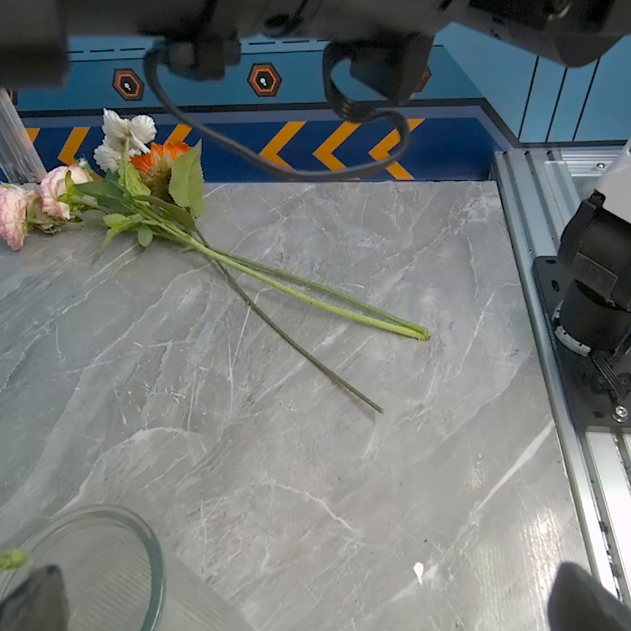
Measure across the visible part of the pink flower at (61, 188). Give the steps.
Physical span ≈ 6.8 cm
Endpoints: (48, 215), (73, 166)
Span in the image = √((73 - 48)² + (215 - 166)²) = 55 px
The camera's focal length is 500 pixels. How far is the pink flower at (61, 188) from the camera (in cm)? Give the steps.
Distance = focal length × physical span / span in the image = 500 × 6.8 / 55 = 61.8 cm
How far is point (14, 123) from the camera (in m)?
0.749
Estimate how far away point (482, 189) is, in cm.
65.3
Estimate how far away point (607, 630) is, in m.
0.078
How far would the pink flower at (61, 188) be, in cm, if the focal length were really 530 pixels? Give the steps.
Distance = focal length × physical span / span in the image = 530 × 6.8 / 55 = 65.5 cm
